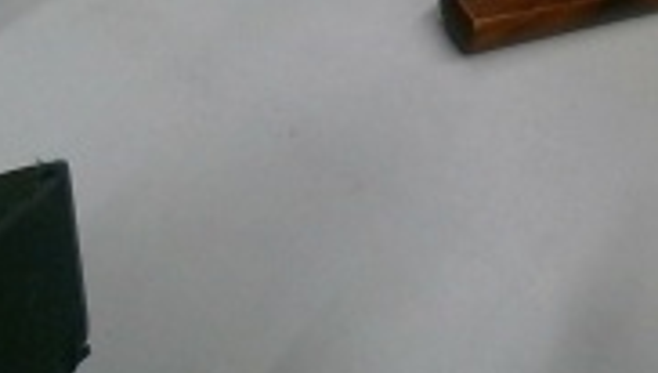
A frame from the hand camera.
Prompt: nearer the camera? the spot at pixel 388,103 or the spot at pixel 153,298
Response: The spot at pixel 153,298 sits closer.

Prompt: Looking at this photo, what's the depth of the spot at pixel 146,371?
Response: 133 mm.

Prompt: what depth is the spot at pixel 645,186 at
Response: About 159 mm.

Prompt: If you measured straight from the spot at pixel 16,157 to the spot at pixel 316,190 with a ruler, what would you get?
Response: approx 57 mm

